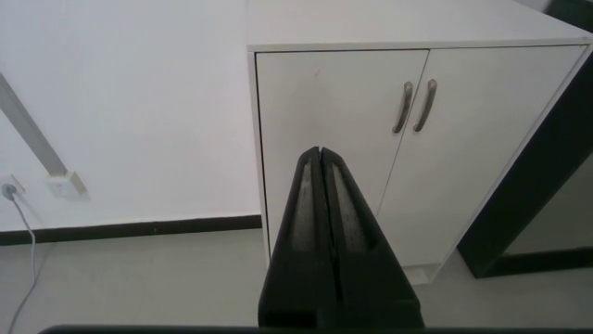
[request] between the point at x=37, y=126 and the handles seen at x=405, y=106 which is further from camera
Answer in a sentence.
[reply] In this photo, of the point at x=37, y=126 and the handles seen at x=405, y=106, the more distant one is the point at x=37, y=126.
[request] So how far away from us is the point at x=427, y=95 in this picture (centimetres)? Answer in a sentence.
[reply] The point at x=427, y=95 sits 42.6 cm from the camera.
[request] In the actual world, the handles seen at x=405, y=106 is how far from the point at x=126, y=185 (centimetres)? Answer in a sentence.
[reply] The distance separating the handles seen at x=405, y=106 and the point at x=126, y=185 is roughly 72.2 cm.
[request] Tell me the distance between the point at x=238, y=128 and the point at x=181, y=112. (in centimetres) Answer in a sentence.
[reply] The point at x=181, y=112 lies at a distance from the point at x=238, y=128 of about 13.1 cm.
